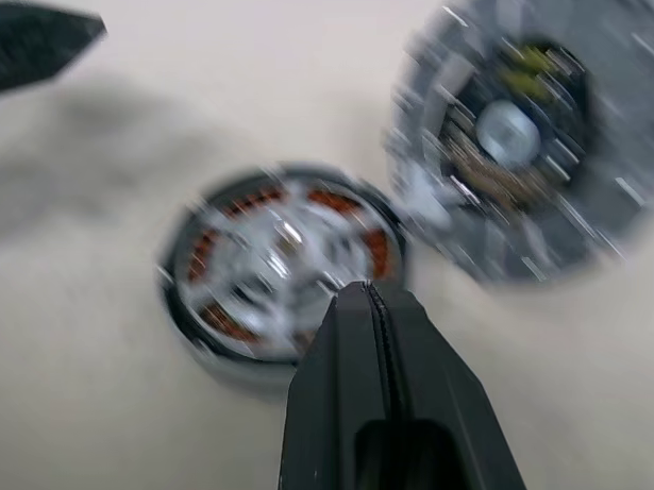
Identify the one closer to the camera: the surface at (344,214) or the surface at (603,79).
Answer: It's the surface at (603,79).
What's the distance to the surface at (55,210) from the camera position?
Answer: Estimated at 20.0 cm.
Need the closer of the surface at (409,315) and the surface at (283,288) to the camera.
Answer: I'd say the surface at (409,315).
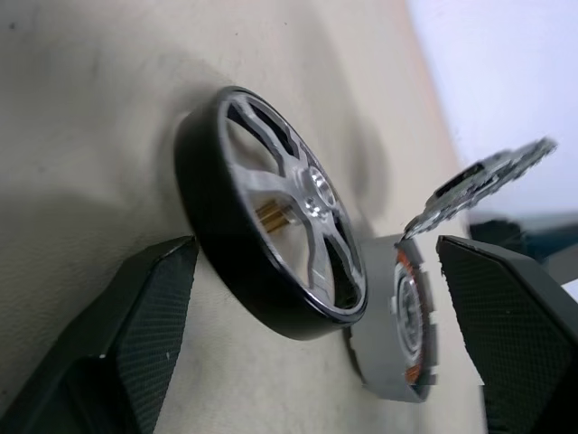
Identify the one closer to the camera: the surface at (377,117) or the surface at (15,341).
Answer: It's the surface at (15,341).
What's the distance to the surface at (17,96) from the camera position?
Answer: Estimated at 7.2 cm.
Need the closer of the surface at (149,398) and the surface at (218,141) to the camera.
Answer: I'd say the surface at (149,398).
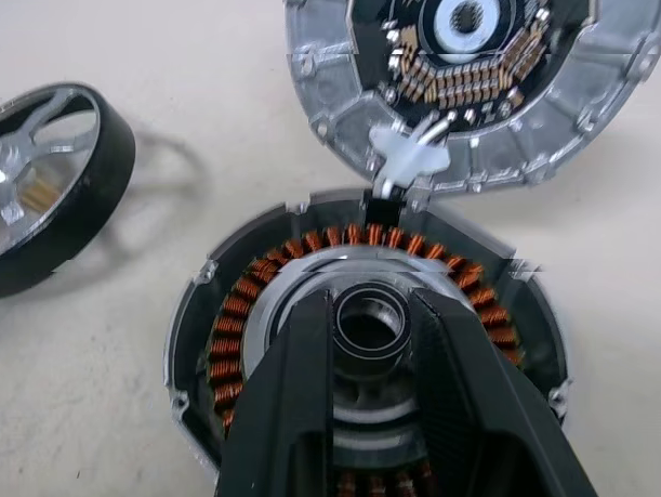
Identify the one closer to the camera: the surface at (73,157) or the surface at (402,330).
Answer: It's the surface at (402,330).
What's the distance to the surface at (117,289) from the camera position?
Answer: Estimated at 14.4 cm.
